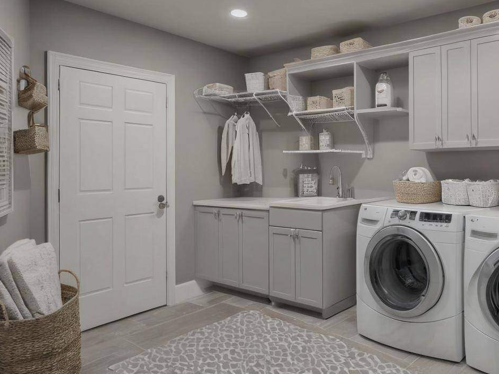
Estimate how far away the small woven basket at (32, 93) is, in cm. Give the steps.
Edges: (32, 76), (32, 111)
Real size ≈ 22.1 cm
Apparent size = 111 - 76 = 35 px
Focal length ≈ 380 px
Distance = focal length · real size / apparent size = 380 · 22.1 / 35 = 239.9 cm
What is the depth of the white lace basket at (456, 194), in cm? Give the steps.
Edges: (441, 192), (467, 192)
Real size ≈ 19.7 cm
Apparent size = 467 - 441 = 26 px
Distance = focal length · real size / apparent size = 380 · 19.7 / 26 = 287.9 cm
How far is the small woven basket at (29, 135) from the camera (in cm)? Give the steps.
Edges: (31, 111), (31, 154)
Real size ≈ 26.0 cm
Apparent size = 154 - 111 = 43 px
Distance = focal length · real size / apparent size = 380 · 26.0 / 43 = 229.8 cm
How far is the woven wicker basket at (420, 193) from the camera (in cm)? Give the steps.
Edges: (394, 192), (441, 192)
Real size ≈ 36.3 cm
Apparent size = 441 - 394 = 47 px
Distance = focal length · real size / apparent size = 380 · 36.3 / 47 = 293.5 cm
